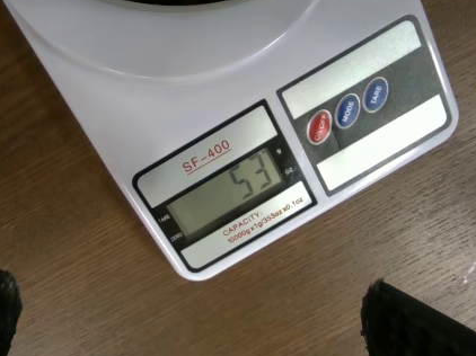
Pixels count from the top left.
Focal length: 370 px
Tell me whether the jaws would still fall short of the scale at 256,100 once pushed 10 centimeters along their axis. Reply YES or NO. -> NO
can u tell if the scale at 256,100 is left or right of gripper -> right
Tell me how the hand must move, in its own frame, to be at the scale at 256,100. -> 2.6 centimeters to the right, then 2.9 centimeters up, then 8.4 centimeters forward
